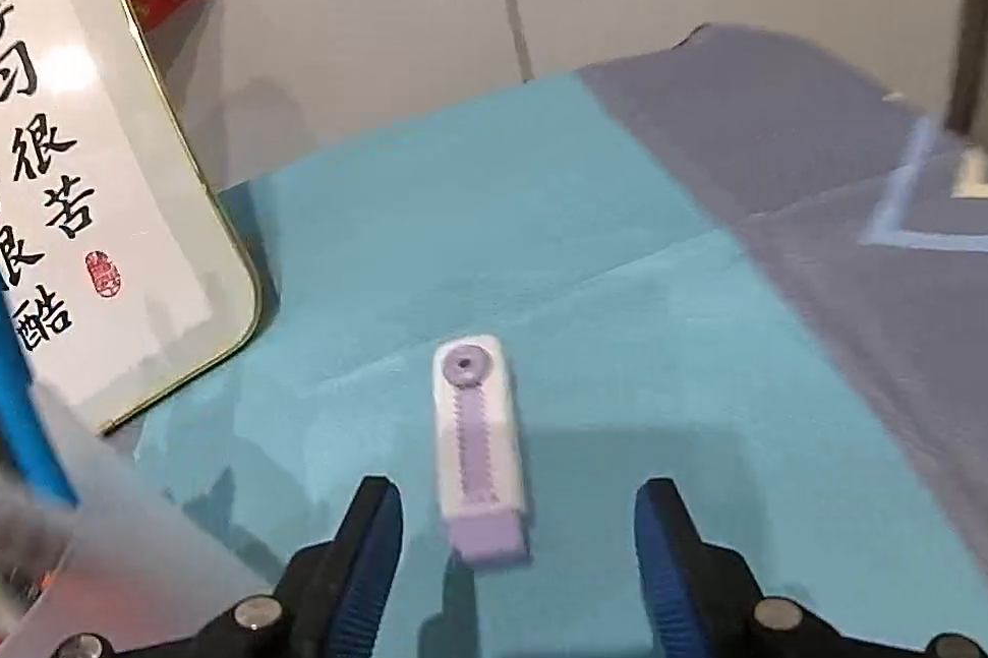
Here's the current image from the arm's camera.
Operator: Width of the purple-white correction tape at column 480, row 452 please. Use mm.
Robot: approx. 24 millimeters
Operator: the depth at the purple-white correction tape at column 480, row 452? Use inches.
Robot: approx. 6.8 inches
